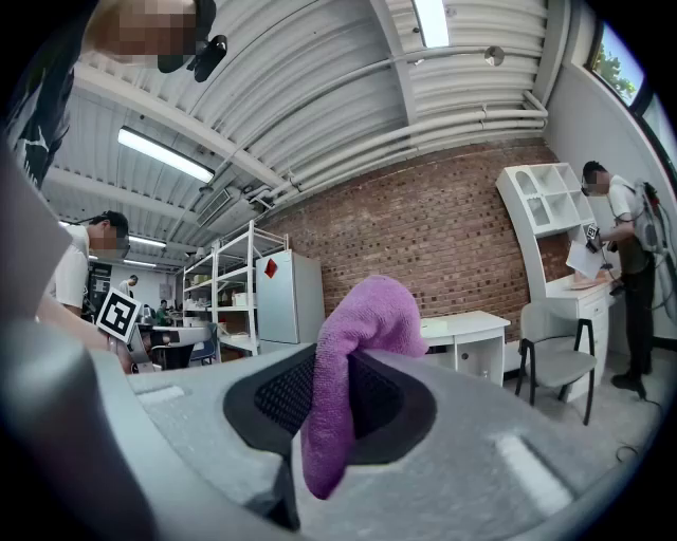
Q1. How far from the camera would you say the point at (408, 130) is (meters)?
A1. 1.218 meters

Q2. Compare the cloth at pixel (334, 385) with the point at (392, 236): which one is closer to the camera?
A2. the cloth at pixel (334, 385)

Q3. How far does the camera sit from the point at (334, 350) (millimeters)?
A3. 87 millimeters

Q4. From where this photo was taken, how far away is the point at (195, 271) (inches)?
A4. 114.6 inches

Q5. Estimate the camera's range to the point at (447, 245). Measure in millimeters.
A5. 1354 millimeters

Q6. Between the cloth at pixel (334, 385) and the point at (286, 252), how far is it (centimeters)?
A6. 145.3 centimeters

